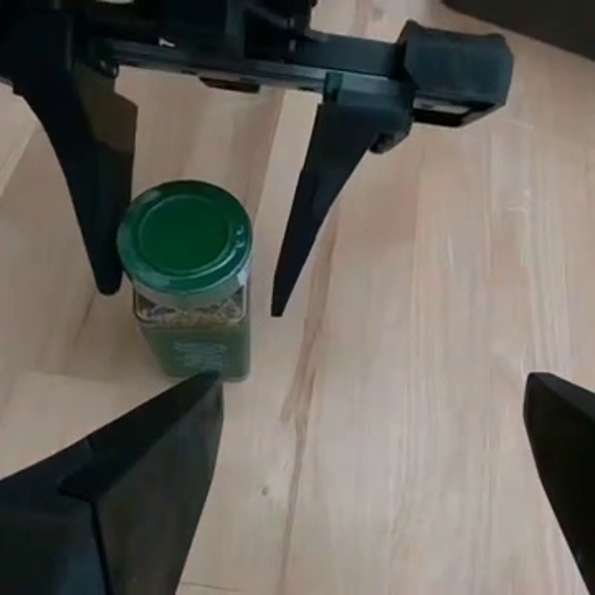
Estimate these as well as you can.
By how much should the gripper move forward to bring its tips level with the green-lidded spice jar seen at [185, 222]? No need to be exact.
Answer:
8 cm from the fingertips.
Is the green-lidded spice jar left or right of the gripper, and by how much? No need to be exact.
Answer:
Approximately 6 cm to the left.
